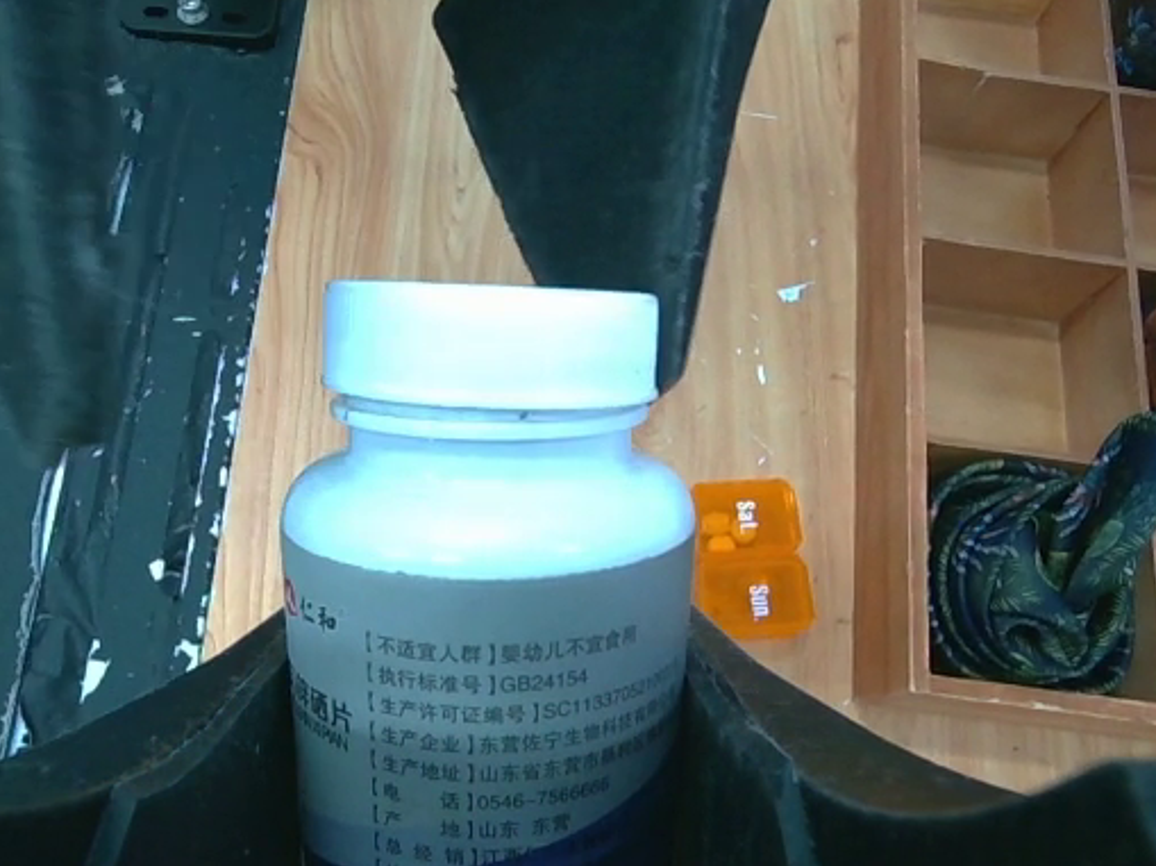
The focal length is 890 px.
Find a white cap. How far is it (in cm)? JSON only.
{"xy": [441, 344], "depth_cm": 8.8}
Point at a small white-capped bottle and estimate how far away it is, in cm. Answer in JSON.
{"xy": [487, 558], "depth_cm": 8.7}
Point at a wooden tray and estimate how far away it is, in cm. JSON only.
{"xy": [1043, 196], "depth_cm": 39.6}
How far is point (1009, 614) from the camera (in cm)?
27.6
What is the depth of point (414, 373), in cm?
8.9
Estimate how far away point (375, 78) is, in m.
0.402
